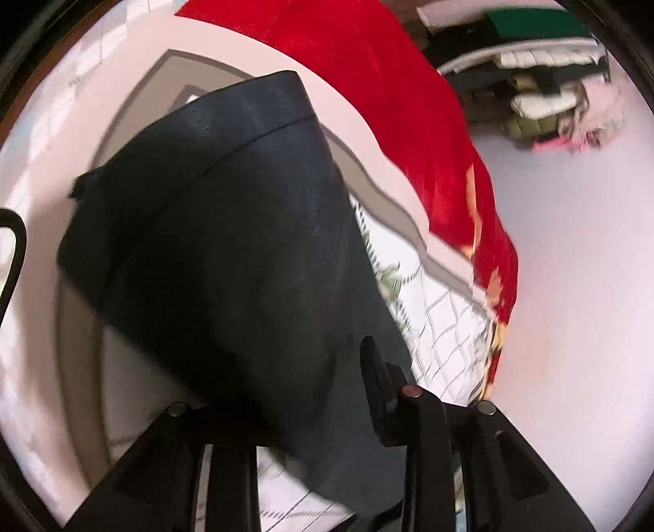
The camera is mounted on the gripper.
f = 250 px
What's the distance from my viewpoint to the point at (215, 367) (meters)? 0.094m.
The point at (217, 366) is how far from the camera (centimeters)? 9.4cm.
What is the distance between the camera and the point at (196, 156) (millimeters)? 70mm.
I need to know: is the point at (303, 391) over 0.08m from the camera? Yes.
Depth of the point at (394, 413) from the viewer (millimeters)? 73mm.
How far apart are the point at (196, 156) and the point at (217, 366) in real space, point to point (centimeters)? 8.1cm.
